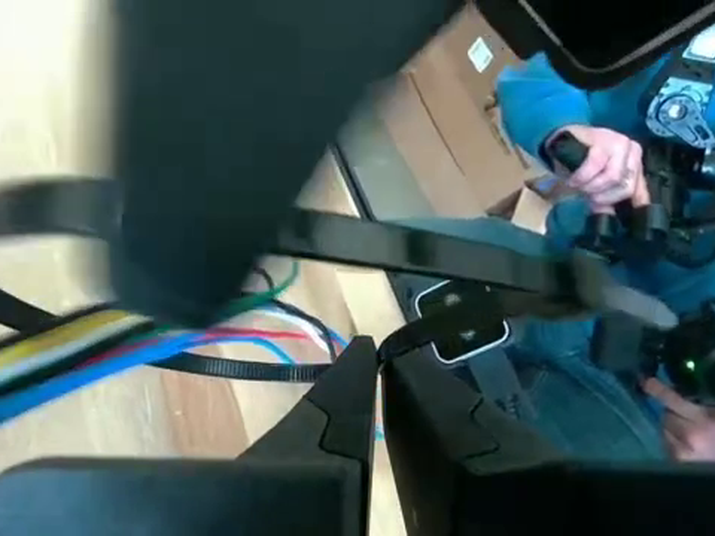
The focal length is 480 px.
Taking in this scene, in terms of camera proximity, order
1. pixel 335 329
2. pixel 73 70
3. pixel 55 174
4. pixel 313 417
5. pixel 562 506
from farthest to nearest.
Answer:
pixel 335 329, pixel 73 70, pixel 55 174, pixel 313 417, pixel 562 506

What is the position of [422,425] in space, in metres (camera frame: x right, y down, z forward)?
(0.009, 0.023, 0.071)

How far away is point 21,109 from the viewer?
16.2cm

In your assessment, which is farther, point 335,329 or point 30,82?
point 335,329

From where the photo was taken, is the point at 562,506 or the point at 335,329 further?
the point at 335,329

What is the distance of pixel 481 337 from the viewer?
26.1cm

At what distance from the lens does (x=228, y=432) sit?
179 mm

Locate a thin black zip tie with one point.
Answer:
(245, 367)

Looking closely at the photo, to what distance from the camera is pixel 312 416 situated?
0.067 metres

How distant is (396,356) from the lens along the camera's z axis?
3.62 inches

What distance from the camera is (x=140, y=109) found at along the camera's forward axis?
4.2 cm

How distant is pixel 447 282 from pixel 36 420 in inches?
8.21

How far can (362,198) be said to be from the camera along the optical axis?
1.085ft

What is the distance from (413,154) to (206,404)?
2531 millimetres

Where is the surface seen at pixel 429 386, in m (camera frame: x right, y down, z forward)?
(0.011, 0.019, 0.078)

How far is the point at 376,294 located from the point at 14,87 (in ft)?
0.645

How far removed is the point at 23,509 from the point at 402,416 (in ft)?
0.189

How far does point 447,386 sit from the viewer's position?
3.07 inches
